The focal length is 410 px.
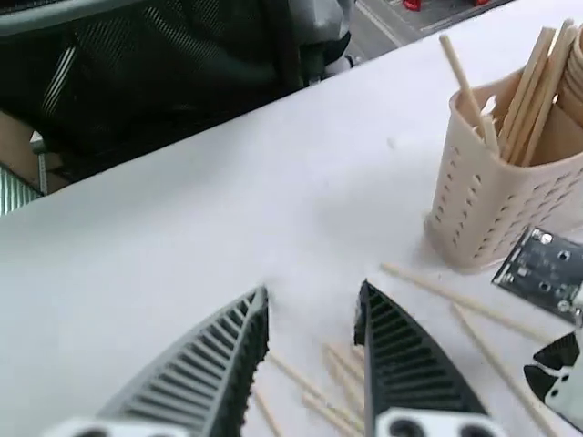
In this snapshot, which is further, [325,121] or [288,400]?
[325,121]

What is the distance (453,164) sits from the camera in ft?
0.97

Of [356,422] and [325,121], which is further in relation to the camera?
[325,121]

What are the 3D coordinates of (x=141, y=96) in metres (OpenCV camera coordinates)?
(-0.231, -0.187, 0.633)

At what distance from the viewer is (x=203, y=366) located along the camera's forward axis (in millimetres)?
94

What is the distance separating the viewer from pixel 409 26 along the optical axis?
5.454ft

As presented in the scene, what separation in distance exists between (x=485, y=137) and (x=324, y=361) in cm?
21.5

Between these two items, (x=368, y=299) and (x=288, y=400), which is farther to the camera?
(x=288, y=400)

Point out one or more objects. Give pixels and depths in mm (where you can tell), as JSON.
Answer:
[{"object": "basket", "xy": [496, 199], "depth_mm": 268}, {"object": "chair", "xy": [164, 65], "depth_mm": 587}, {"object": "board", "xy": [547, 264]}]

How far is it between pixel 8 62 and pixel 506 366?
0.68 metres

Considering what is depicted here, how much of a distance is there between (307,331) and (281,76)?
409mm

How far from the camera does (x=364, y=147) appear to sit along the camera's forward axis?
1.514 ft

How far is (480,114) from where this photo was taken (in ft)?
0.82

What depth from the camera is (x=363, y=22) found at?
173.2 centimetres

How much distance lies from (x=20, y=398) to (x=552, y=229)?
50.7 centimetres

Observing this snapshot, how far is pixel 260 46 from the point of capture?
0.58 metres

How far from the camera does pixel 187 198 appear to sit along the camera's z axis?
1.536 ft

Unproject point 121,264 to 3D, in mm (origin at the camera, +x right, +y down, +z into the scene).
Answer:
(-180, 48, 435)
